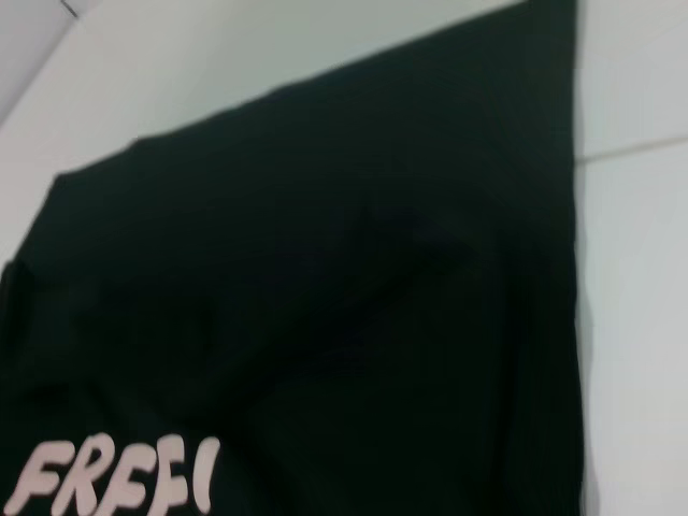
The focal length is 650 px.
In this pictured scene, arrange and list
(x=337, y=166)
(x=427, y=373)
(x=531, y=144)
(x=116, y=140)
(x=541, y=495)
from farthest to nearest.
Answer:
1. (x=116, y=140)
2. (x=337, y=166)
3. (x=531, y=144)
4. (x=427, y=373)
5. (x=541, y=495)

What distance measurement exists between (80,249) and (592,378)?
448 millimetres

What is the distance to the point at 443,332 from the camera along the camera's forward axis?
31.5 cm

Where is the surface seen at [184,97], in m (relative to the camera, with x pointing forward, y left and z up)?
(0.650, 0.165, 0.161)

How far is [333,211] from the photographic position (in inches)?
16.43

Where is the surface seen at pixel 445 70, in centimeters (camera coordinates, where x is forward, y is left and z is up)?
(44.6, -6.5, 12.9)

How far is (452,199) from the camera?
0.367m

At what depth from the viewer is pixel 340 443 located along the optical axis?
31.2cm

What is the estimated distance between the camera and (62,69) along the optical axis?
0.934 metres

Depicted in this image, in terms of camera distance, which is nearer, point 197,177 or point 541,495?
point 541,495

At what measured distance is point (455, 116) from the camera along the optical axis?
1.347 feet

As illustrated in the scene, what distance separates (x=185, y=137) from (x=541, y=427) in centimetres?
43.6

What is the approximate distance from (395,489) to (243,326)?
0.502 ft

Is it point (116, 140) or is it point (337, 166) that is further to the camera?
point (116, 140)

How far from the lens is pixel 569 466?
253 mm

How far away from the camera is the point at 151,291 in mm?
471

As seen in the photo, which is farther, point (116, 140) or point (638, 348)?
point (116, 140)

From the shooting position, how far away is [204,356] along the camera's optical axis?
1.302 ft

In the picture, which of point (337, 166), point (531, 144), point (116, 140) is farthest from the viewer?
point (116, 140)

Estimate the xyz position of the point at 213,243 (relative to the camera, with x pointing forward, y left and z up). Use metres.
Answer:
(0.467, 0.098, 0.012)

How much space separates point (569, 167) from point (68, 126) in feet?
2.078

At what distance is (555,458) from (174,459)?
205 mm

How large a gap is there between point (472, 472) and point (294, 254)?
7.49 inches
